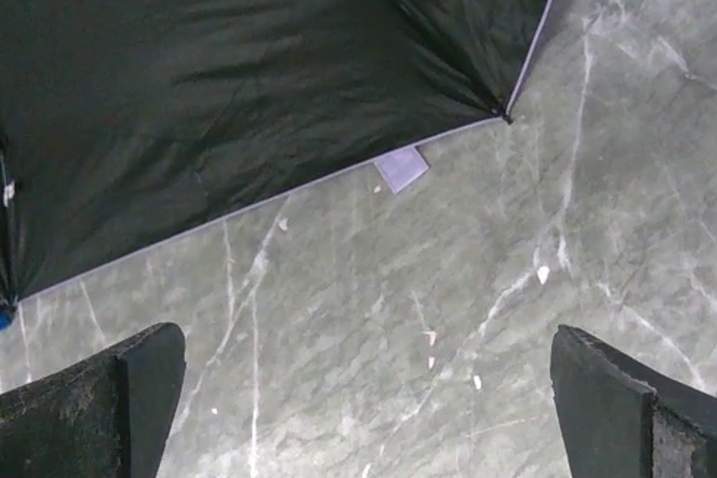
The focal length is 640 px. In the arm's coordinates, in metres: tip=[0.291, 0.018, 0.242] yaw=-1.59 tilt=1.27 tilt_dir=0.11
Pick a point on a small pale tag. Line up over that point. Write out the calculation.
Small pale tag: at (402, 167)
Spot straight below the gripper: (547, 443)
Error right in the image ≈ -0.084 m
Error up in the image ≈ 0.188 m
Image right, in the arm's axes = (cos(yaw), sin(yaw)) = (cos(-1.59), sin(-1.59)) = (-0.019, -1.000)
Image up, in the arm's axes = (-sin(yaw), cos(yaw)) = (1.000, -0.019)
Move = error right × image right + error up × image up = -0.084 × (-0.019, -1.000) + 0.188 × (1.000, -0.019) = (0.190, 0.080) m
Target = tip + move = (0.291, 0.018) + (0.190, 0.080) = (0.481, 0.098) m
Distance to move = √(0.190² + 0.080²) = 0.206 m
Already lined up (within 0.02 m)? 0.206 ≥ 0.02, so no
